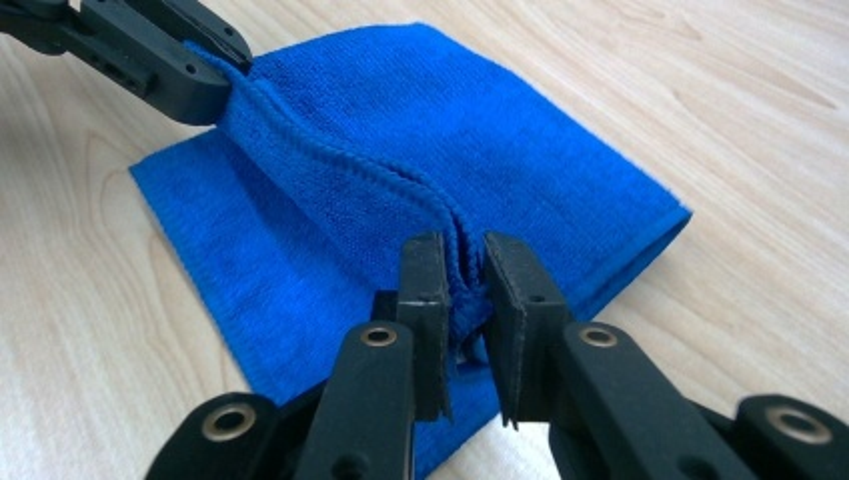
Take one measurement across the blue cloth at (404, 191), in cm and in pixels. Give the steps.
Actual size: about 15.4 cm
Edge pixels: (179, 252), (597, 140)
Apparent size = sqrt((597 - 179)^2 + (252 - 140)^2) = 433 px
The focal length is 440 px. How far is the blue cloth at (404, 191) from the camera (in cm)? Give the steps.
Depth = focal length * actual size / apparent size = 440 * 15.4 / 433 = 15.6 cm
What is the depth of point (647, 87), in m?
0.217
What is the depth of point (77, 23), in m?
0.119
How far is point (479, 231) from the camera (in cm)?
14.3
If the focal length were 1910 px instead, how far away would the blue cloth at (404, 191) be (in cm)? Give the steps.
Depth = focal length * actual size / apparent size = 1910 * 15.4 / 433 = 67.9 cm
